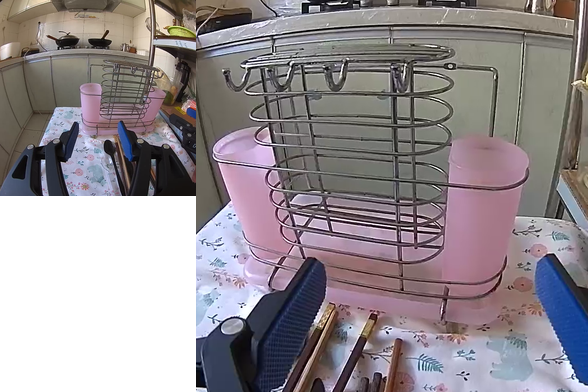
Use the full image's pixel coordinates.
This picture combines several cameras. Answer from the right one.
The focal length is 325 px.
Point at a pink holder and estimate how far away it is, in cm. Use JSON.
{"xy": [478, 207], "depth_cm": 22.0}
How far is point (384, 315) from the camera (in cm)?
29.1
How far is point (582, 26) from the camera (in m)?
0.437
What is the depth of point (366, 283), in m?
0.283
